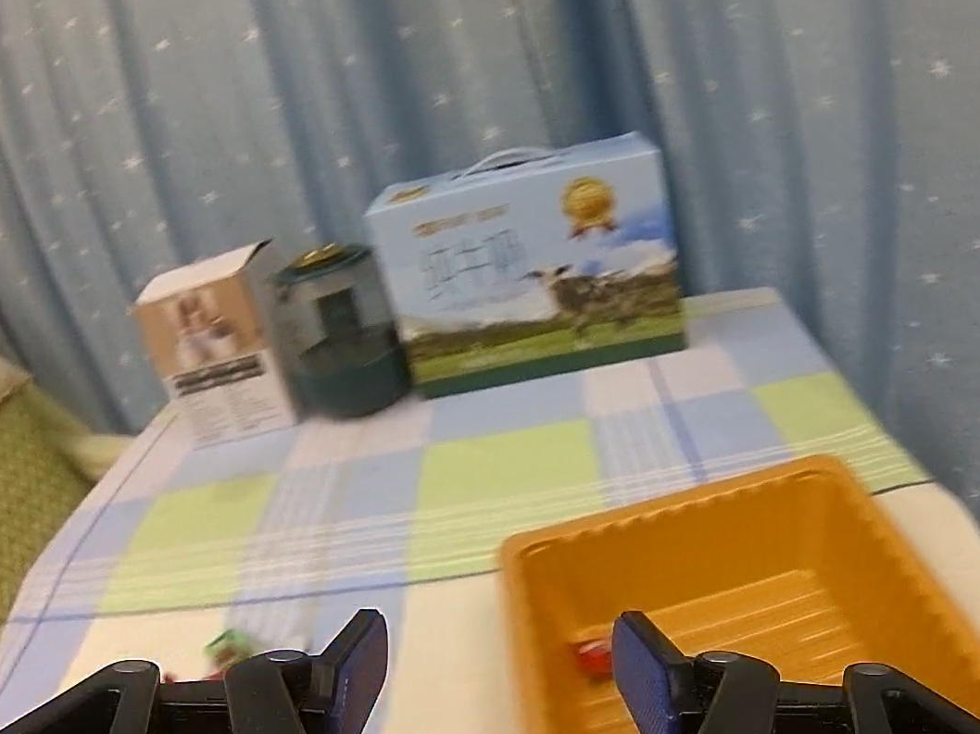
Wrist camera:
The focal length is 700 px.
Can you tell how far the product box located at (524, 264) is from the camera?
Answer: 0.631m.
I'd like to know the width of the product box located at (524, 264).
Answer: 0.276m.
